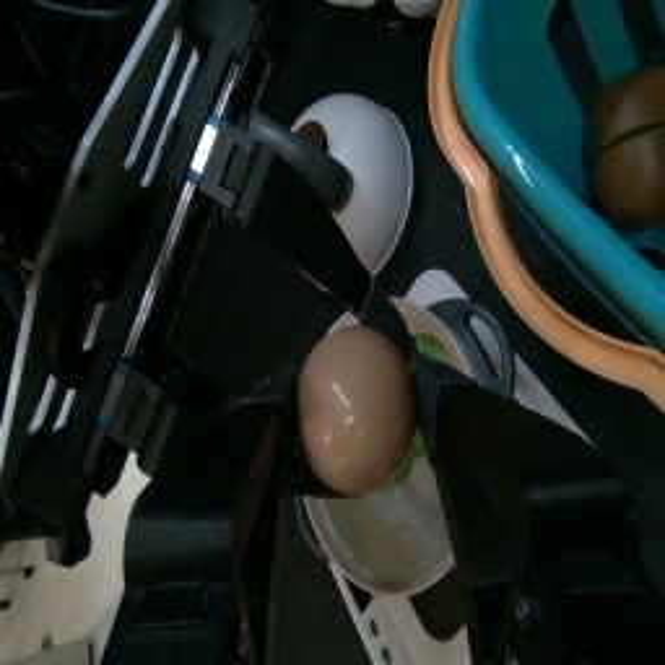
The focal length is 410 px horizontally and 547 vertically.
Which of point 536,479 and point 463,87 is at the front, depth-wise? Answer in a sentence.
Of point 536,479 and point 463,87, nearest the camera position is point 536,479.
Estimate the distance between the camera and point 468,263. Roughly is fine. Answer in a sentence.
The scene depth at point 468,263 is 28 cm.
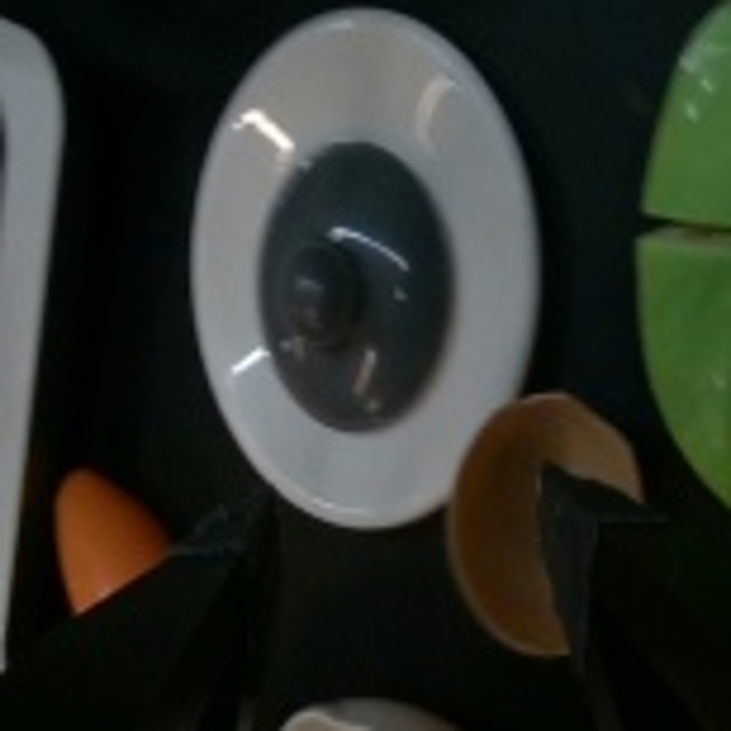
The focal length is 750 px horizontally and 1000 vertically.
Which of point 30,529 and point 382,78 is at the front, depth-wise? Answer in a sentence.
Of point 30,529 and point 382,78, nearest the camera position is point 382,78.
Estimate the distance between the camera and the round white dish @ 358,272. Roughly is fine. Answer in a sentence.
The scene depth at the round white dish @ 358,272 is 19 cm.
